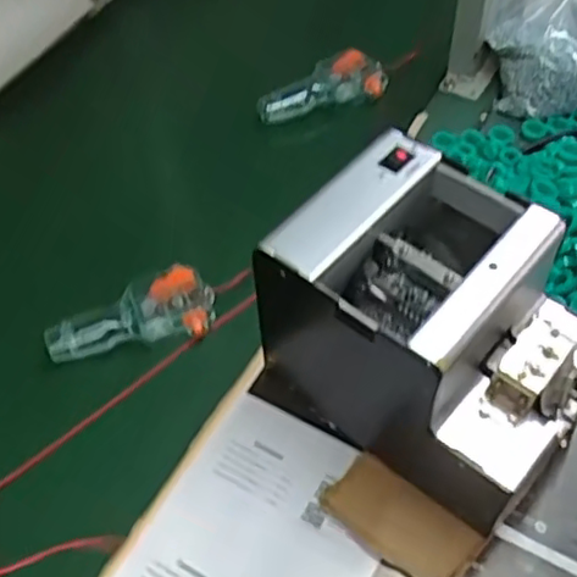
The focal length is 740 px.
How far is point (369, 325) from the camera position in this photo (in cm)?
38.0

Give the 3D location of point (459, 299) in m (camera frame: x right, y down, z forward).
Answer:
(0.089, 0.006, 0.388)

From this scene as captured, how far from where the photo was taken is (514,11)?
0.69 metres

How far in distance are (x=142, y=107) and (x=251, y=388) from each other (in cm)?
56.4

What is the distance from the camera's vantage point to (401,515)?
461mm

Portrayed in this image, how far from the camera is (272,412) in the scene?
0.51m

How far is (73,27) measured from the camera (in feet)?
2.90

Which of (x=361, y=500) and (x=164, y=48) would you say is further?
(x=164, y=48)

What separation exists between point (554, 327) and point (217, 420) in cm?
22.8

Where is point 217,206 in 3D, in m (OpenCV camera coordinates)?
(-0.101, -0.116, 1.066)

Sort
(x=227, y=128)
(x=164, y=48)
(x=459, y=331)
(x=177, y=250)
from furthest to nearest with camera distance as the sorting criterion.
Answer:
(x=177, y=250), (x=227, y=128), (x=164, y=48), (x=459, y=331)

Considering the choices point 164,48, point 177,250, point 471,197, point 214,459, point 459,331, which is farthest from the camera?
point 177,250

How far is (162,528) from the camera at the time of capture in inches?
18.02

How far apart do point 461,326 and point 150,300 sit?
274 mm

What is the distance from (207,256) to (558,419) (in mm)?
774

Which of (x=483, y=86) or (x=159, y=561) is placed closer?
(x=159, y=561)

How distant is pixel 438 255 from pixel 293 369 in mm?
125

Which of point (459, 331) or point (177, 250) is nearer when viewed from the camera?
point (459, 331)

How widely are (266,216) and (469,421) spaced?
0.69m

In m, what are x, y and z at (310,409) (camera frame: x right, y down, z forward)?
(0.015, 0.083, 0.507)

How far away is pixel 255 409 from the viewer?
51.2 cm

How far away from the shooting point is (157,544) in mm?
454

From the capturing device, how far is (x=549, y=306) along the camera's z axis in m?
0.45
